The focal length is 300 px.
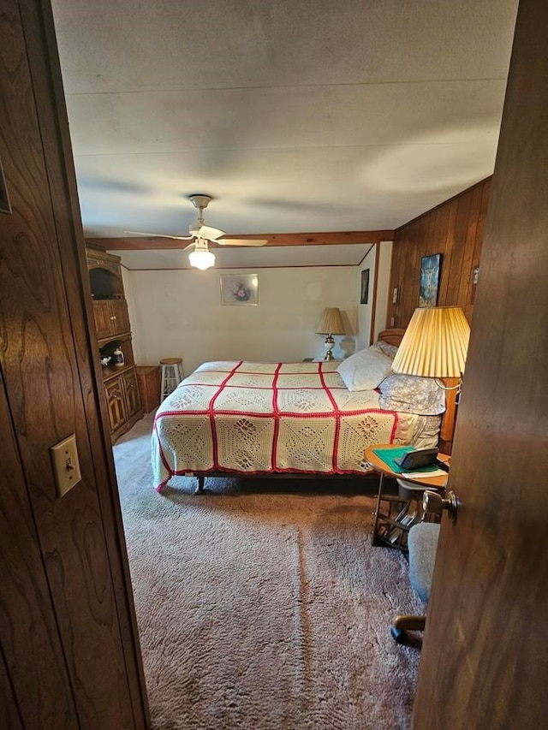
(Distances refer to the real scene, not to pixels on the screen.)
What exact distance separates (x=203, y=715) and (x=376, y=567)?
1081 mm

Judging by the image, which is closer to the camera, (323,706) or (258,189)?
(323,706)

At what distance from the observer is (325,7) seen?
29.1 inches

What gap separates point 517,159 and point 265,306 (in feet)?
13.9

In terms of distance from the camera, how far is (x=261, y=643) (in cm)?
140

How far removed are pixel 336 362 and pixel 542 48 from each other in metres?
3.35

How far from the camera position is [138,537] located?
2.03 m

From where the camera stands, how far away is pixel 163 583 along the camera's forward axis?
1699mm

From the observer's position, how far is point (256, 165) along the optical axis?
1692 mm

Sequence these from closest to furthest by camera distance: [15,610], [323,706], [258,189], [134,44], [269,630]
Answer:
[15,610], [134,44], [323,706], [269,630], [258,189]

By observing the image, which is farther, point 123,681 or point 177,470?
point 177,470

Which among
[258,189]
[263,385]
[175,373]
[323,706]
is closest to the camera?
[323,706]

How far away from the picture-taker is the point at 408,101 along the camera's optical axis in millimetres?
1114

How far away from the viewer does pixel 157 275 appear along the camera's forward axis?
4.61 m

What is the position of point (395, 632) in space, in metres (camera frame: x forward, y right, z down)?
(1.42, 0.57, 1.27)

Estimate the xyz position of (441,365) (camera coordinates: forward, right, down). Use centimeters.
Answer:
(153, 85, 0)

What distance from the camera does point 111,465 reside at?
86cm

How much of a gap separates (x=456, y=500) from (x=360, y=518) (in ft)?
5.15

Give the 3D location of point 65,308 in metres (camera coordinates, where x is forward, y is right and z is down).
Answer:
(0.67, -0.46, -0.13)

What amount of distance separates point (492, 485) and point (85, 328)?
0.98m

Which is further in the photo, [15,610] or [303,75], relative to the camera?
[303,75]

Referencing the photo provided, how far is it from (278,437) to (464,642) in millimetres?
1667

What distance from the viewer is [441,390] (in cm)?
214
